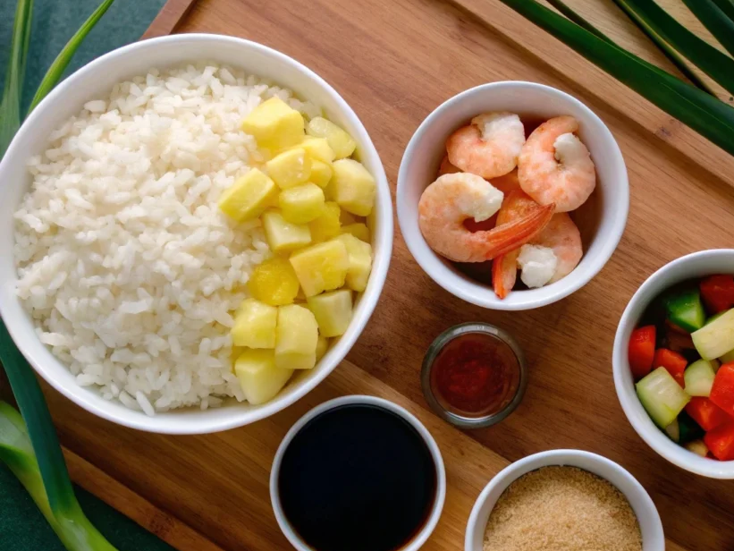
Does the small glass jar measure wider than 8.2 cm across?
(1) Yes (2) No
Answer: (2)
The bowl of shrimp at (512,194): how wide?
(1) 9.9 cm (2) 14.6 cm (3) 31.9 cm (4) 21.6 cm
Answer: (1)
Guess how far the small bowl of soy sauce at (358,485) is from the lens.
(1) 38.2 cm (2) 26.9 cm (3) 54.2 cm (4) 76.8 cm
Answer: (3)
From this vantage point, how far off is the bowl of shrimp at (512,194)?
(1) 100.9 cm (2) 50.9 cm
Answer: (2)
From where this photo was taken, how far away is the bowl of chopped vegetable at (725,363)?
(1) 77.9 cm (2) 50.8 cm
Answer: (2)
